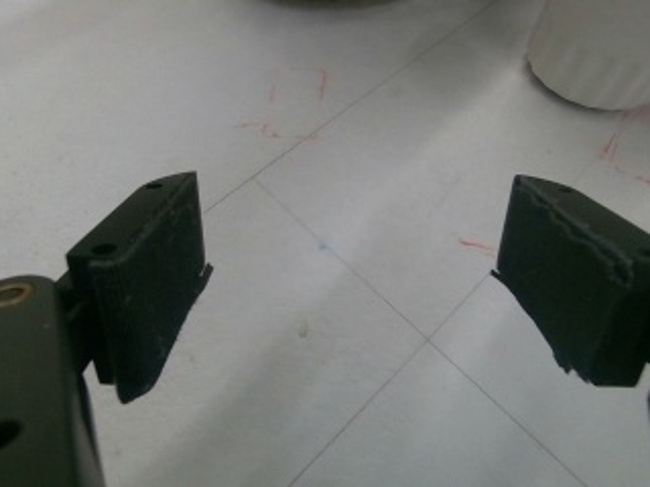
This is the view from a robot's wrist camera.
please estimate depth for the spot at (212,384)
Measured from the camera, the spot at (212,384) is 5.5 inches away.

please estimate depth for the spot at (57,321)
Measured from the camera, the spot at (57,321) is 2.7 inches away.

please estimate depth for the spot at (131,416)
Measured from the camera, the spot at (131,416) is 5.3 inches away.

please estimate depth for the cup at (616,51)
Measured from the camera, the cup at (616,51) is 6.6 inches away.

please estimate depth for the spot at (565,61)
Measured from the camera, the spot at (565,61) is 7.2 inches away.

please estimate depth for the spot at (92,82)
Measured from the camera, the spot at (92,82) is 8.1 inches away.

